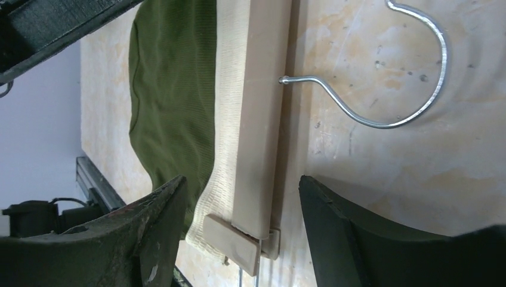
(1) Tell me: right or left, which direction moves the gripper toward the cloth at column 173, row 39?
Solution: left
(2) Is the metal hook at column 309, row 79 sitting left or right of the cloth at column 173, row 39 in the photo?
Solution: right
(3) Relative to the camera, is the cloth at column 173, row 39 closer or farther than the metal hook at column 309, row 79?
Solution: farther
